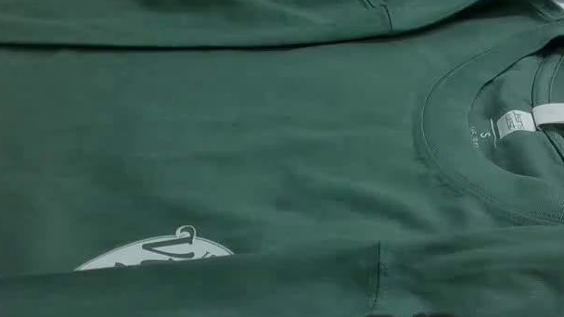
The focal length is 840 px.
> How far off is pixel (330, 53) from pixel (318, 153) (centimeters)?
10.7 cm
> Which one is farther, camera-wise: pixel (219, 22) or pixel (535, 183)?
pixel (219, 22)
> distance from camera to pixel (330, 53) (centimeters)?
50.8 cm
